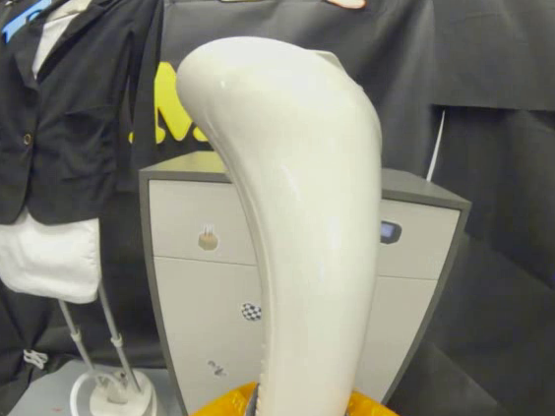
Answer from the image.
i need the depth for pixel [500, 328]
Answer in cm. ~62.1 centimetres
Let me know the depth of pixel [536, 191]. Answer in cm. ~56.1 centimetres
What's the camera-distance offset of pixel [348, 50] beyond pixel [526, 281]? Answer in cm. ~33.4 centimetres
